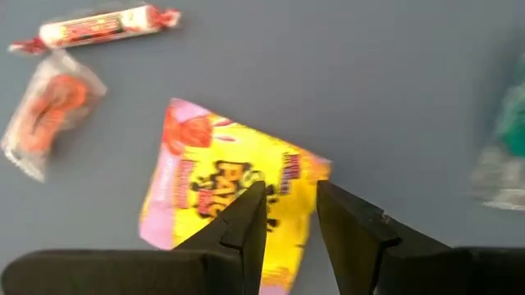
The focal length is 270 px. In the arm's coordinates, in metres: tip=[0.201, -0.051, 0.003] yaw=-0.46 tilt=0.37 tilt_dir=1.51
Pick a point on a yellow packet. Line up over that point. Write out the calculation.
Yellow packet: at (215, 184)
Where the gripper would land: (289, 195)
Gap right in the image ≈ -0.034 m
Gap up in the image ≈ 0.005 m
Image right, in the arm's axes = (cos(yaw), sin(yaw)) = (cos(-0.46), sin(-0.46)) = (0.896, -0.444)
Image up, in the arm's axes = (-sin(yaw), cos(yaw)) = (0.444, 0.896)
Move = gap right × image right + gap up × image up = -0.034 × (0.896, -0.444) + 0.005 × (0.444, 0.896) = (-0.028, 0.020) m
Target = tip + move = (0.201, -0.051) + (-0.028, 0.020) = (0.173, -0.031) m
Length of the move = √((-0.028)² + 0.020²) = 0.034 m
Already lined up (within 0.02 m)? 0.034 ≥ 0.02, so no
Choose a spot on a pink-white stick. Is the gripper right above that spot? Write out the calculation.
Pink-white stick: at (103, 26)
Where the gripper would land: (289, 195)
Gap right in the image ≈ -0.090 m
Gap up in the image ≈ 0.081 m
Image right, in the arm's axes = (cos(yaw), sin(yaw)) = (cos(-0.46), sin(-0.46)) = (0.896, -0.444)
Image up, in the arm's axes = (-sin(yaw), cos(yaw)) = (0.444, 0.896)
Move = gap right × image right + gap up × image up = -0.090 × (0.896, -0.444) + 0.081 × (0.444, 0.896) = (-0.045, 0.113) m
Target = tip + move = (0.201, -0.051) + (-0.045, 0.113) = (0.156, 0.062) m
Length of the move = √((-0.045)² + 0.113²) = 0.122 m
Lined up (within 0.02 m)? 0.122 ≥ 0.02, so no
